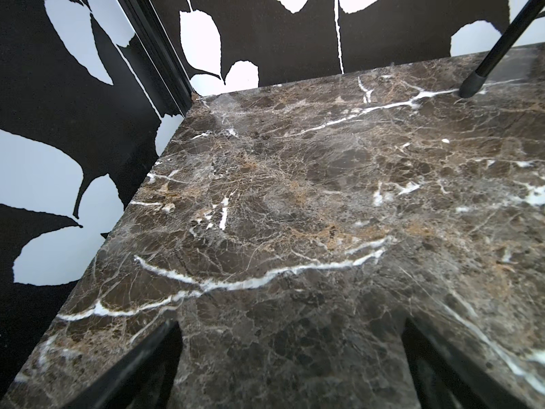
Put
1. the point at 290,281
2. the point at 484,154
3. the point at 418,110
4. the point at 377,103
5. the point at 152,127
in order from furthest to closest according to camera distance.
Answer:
the point at 152,127
the point at 377,103
the point at 418,110
the point at 484,154
the point at 290,281

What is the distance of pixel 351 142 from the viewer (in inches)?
9.94

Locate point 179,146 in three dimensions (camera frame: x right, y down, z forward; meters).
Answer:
(-0.133, -0.080, 0.341)

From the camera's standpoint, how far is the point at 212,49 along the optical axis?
39.4 centimetres

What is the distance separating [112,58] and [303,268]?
373mm

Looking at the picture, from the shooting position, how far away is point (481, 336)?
126 millimetres

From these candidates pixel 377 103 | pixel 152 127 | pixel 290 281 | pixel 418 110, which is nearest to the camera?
pixel 290 281

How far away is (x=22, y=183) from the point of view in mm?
240

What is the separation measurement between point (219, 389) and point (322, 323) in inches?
2.92

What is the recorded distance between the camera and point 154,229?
9.78 inches

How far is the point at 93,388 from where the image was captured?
0.067 m

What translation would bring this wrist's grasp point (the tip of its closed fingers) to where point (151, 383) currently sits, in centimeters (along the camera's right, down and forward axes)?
(-4.9, 1.0, -1.2)

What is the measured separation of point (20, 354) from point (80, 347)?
0.094m

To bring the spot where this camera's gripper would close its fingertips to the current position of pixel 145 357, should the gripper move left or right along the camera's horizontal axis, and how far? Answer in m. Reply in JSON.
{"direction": "left", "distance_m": 0.048}

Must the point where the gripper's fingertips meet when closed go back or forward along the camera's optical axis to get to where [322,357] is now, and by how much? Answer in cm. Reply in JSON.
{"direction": "forward", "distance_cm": 4.6}

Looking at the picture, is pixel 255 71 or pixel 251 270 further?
pixel 255 71

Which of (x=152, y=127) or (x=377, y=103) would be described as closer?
(x=377, y=103)

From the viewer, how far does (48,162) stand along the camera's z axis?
259 millimetres

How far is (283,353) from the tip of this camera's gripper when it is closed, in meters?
0.068

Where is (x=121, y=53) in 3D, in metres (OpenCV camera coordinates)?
(-0.218, -0.205, 0.343)

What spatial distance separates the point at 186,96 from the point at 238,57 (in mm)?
124

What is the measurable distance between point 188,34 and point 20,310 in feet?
1.310

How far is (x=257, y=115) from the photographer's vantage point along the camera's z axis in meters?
0.339

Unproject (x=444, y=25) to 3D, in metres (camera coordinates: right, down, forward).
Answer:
(0.248, -0.241, 0.306)

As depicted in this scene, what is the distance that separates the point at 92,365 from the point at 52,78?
27.5cm

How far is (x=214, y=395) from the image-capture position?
147mm

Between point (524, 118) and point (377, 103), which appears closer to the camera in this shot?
point (524, 118)
